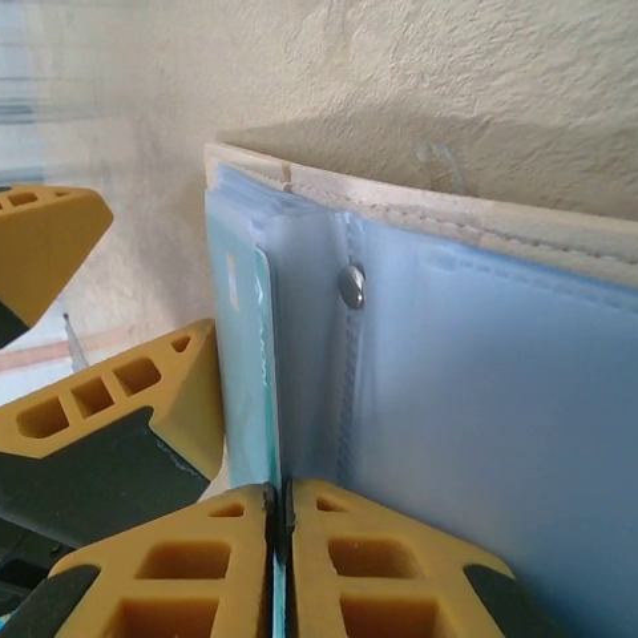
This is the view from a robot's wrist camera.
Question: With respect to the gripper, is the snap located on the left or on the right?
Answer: Right.

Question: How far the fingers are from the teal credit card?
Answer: 27 mm.

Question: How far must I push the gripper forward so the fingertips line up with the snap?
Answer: 17 mm.

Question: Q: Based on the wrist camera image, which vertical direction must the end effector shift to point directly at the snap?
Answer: Up.

